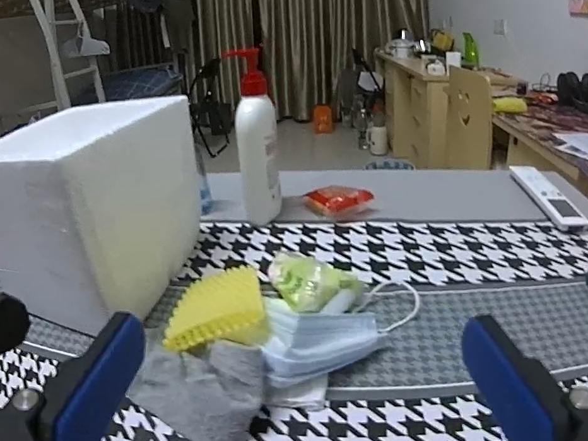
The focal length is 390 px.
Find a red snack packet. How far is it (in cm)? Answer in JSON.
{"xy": [340, 201], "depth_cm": 44.6}
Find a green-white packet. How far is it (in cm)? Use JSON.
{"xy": [311, 276], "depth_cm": 30.0}
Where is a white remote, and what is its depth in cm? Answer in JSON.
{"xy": [551, 197], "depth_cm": 44.1}
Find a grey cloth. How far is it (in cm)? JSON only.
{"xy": [207, 389], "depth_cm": 20.8}
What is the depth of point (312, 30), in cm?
354.4
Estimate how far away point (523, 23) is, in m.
1.595
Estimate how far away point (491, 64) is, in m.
2.082
